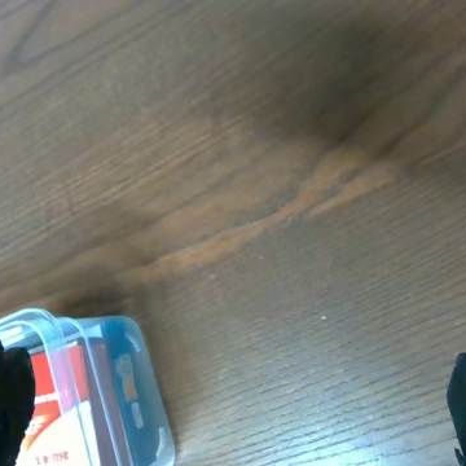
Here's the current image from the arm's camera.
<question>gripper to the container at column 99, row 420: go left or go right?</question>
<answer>left</answer>
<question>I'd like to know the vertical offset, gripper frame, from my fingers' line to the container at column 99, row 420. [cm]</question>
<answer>13.3 cm down</answer>
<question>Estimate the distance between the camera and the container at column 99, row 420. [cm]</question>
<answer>roughly 24.7 cm</answer>
